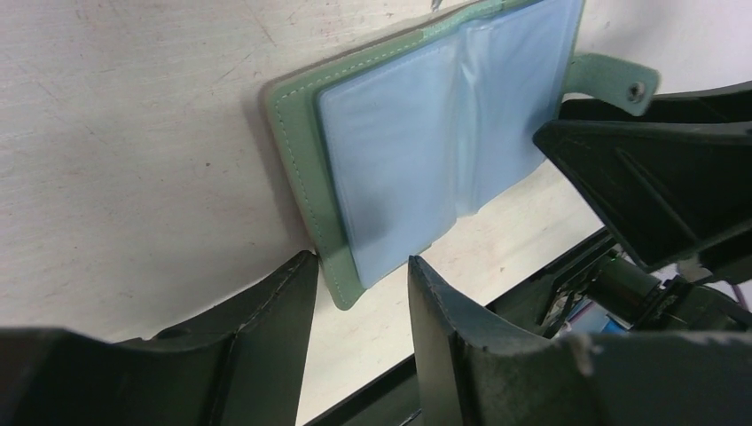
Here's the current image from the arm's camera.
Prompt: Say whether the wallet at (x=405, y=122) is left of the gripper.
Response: no

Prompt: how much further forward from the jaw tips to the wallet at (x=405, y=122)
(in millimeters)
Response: 37mm

